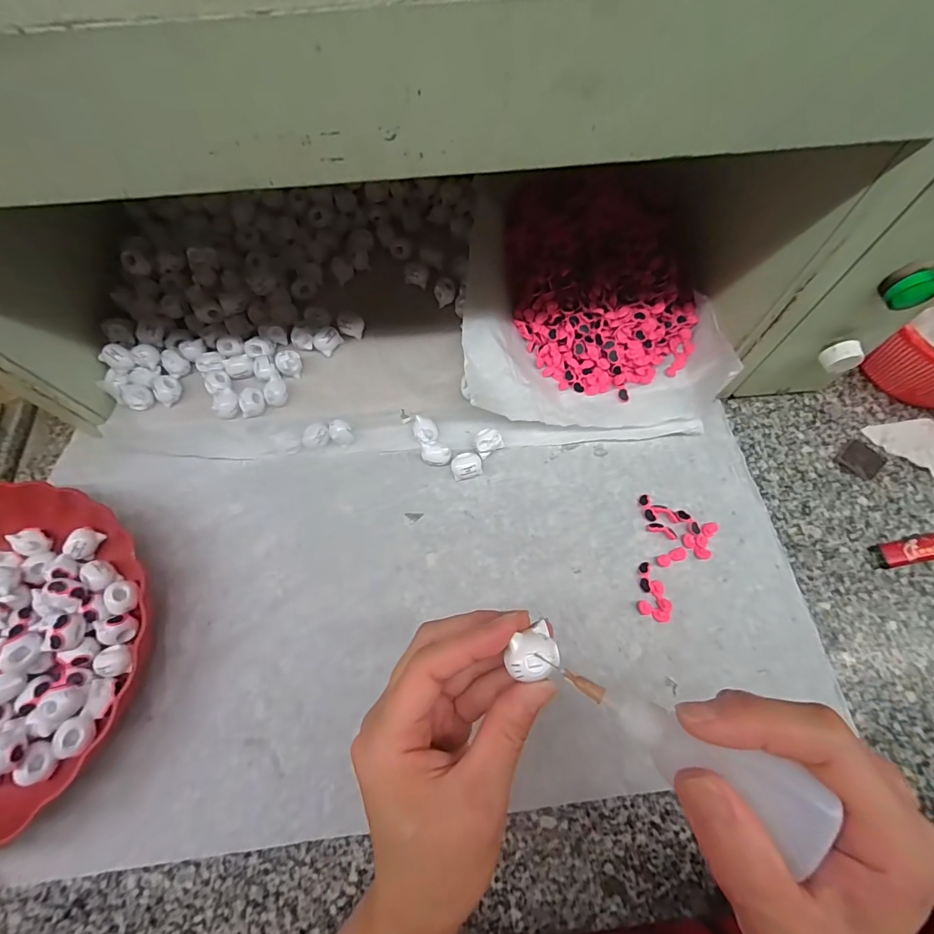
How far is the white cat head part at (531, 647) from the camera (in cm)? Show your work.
Edges: (537, 620), (537, 681)
Real span: about 2.7 cm
Span in the image = 681 - 620 = 61 px
Focal length: about 440 px
Depth = focal length * real span / span in the image = 440 * 2.7 / 61 = 19.5 cm
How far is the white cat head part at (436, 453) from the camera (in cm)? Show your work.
Edges: (420, 454), (452, 454)
Real span: about 2.8 cm
Span in the image = 452 - 420 = 32 px
Depth = focal length * real span / span in the image = 440 * 2.8 / 32 = 38.5 cm
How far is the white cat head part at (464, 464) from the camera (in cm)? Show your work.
Edges: (450, 466), (482, 466)
Real span: about 2.8 cm
Span in the image = 482 - 450 = 32 px
Depth = focal length * real span / span in the image = 440 * 2.8 / 32 = 38.5 cm
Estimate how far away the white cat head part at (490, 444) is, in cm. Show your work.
Edges: (475, 450), (500, 434)
Real span: about 2.7 cm
Span in the image = sqrt((500 - 475)^2 + (450 - 434)^2) = 30 px
Depth = focal length * real span / span in the image = 440 * 2.7 / 30 = 39.6 cm
